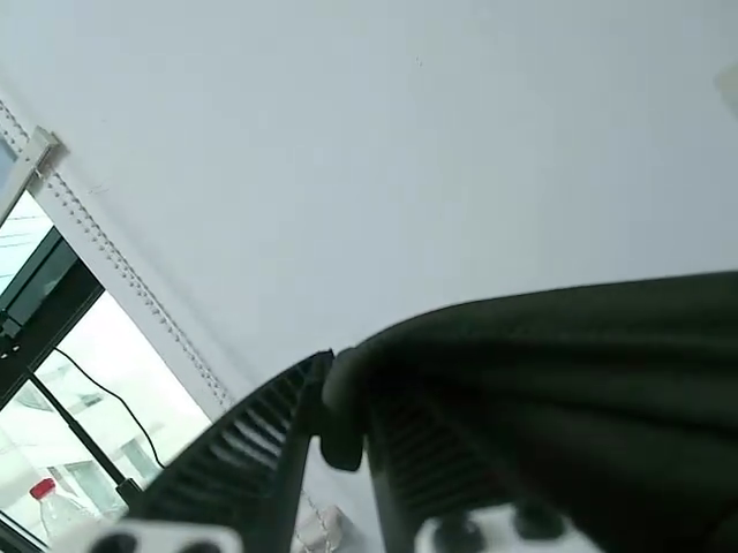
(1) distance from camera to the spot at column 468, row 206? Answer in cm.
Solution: Around 51.3 cm.
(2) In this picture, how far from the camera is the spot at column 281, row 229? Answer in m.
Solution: I'd say 0.579 m.
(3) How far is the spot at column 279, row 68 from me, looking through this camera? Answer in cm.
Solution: Estimated at 55.4 cm.
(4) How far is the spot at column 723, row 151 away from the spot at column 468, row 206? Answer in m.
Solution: About 0.224 m.
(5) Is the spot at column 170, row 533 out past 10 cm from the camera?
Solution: No
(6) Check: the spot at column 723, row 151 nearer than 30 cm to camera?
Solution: No
